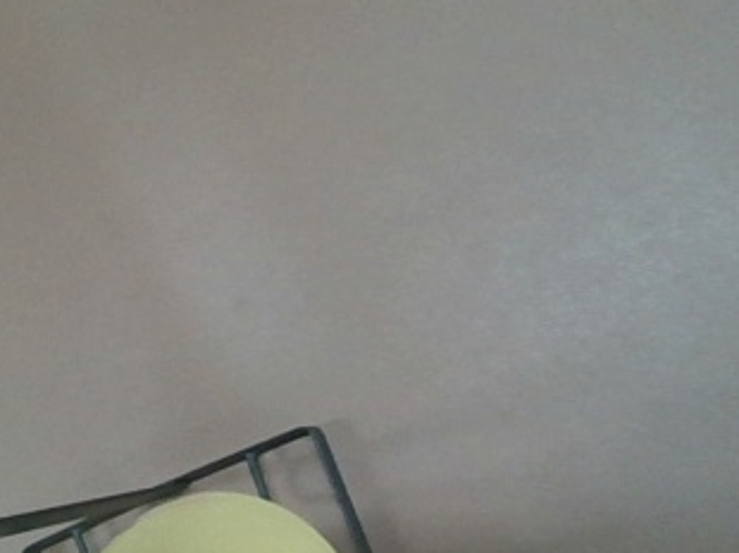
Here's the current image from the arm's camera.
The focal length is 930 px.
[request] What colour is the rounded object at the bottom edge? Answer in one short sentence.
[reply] It is pale yellow.
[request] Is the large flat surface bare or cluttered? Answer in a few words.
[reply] Mostly bare
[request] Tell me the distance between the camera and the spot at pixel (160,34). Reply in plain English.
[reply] It's roughly 37.4 centimetres from the lens.
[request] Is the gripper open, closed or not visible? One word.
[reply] Unclear
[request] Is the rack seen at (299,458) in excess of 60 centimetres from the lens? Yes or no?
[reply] no
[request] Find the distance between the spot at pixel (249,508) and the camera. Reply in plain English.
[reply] It's about 17.3 centimetres away.
